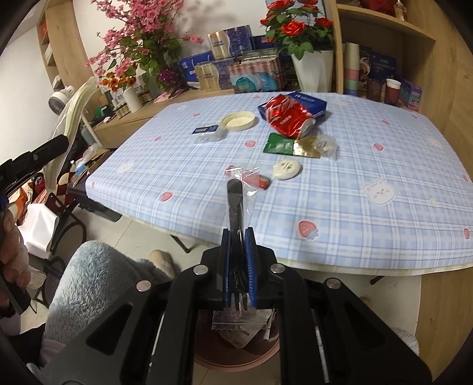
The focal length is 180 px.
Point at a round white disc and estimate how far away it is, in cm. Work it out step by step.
Position in the image: (286, 168)
Edge pixels: (272, 169), (301, 169)
Apparent size = 301 - 272 = 29 px
Actual size ≈ 5.0 cm
Depth = focal length * actual size / apparent size = 180 * 5.0 / 29 = 31.0 cm
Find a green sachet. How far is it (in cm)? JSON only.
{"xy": [279, 145], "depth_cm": 34.2}
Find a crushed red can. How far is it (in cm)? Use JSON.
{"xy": [288, 117], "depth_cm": 35.7}
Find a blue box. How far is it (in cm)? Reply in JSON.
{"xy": [307, 102], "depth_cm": 40.8}
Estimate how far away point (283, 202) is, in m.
0.271
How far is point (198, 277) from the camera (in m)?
0.073
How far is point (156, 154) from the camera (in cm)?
46.3
